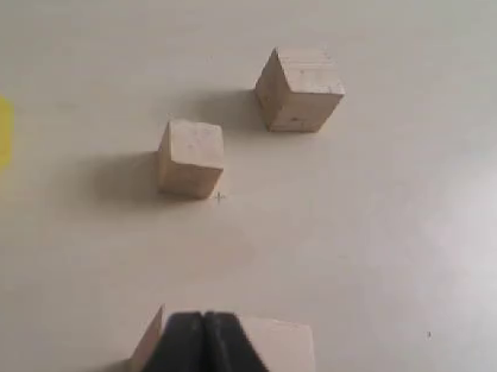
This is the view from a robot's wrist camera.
Pretend the robot grabs the smallest cube at <189, 155> and brings it to the small cube at <297, 89>. Does the gripper carry it left or right in the frame?
A. right
B. left
Answer: A.
Assess: does a 0.4 m forward motion of the gripper take the fingertips past the smallest cube at <189, 155>?
A. Yes
B. No
Answer: A.
Tell me whether the smallest cube at <189, 155> needs to go down or up in the image to reach the small cube at <297, 89>.
A. down
B. up
Answer: B.
